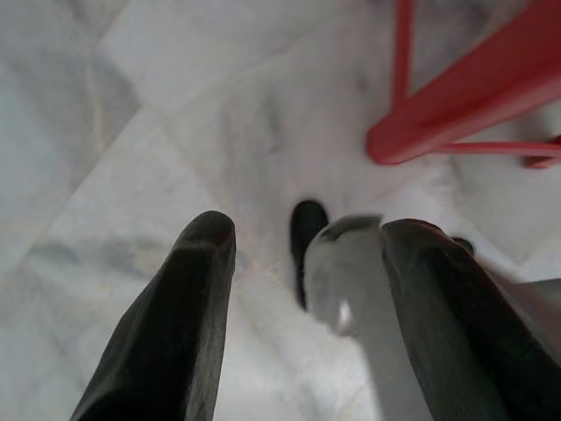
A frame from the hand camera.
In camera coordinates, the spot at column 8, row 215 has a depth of 63.2 centimeters.
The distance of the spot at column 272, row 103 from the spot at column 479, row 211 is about 41.6 centimeters.
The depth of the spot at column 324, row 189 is 63.0 centimeters.
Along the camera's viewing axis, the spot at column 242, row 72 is 61.9 centimeters out.
